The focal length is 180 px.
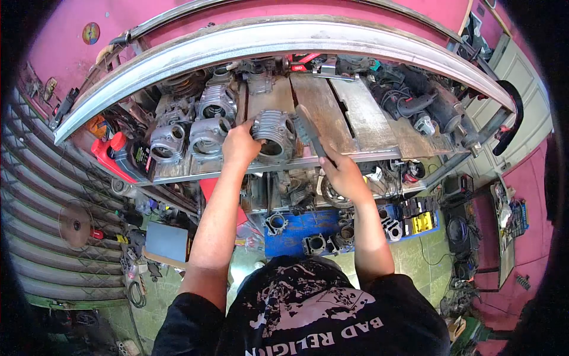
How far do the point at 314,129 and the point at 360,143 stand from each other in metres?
0.200

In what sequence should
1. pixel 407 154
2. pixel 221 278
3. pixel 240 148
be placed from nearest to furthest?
pixel 221 278 → pixel 240 148 → pixel 407 154

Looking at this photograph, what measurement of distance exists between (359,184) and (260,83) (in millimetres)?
511

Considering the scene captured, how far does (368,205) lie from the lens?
0.337 metres

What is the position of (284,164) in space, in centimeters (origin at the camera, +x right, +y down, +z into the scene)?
(1.3, -3.9, 51.0)

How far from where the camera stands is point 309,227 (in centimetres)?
100.4

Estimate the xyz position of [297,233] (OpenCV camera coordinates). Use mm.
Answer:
(101, 305, 990)

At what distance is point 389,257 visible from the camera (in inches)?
13.38

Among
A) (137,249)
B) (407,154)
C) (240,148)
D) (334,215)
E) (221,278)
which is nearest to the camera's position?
(221,278)

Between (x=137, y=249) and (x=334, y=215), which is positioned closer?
(x=334, y=215)

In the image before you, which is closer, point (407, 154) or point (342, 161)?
point (342, 161)

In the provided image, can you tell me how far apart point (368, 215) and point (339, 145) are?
0.875ft

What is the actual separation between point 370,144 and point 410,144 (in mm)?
170

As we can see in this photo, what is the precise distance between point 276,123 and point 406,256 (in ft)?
5.526

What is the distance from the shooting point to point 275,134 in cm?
44.0

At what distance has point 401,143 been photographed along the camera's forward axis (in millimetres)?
523

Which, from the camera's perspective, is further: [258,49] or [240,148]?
[240,148]

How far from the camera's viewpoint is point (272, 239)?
994 millimetres

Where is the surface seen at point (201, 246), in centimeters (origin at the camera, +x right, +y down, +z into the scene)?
(-15.9, 13.8, 33.0)

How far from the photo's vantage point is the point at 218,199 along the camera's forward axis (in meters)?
0.355

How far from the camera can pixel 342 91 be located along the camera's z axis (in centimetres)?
64.6

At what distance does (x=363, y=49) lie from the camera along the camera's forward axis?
0.585 ft

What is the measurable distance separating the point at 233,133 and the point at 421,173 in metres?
1.193
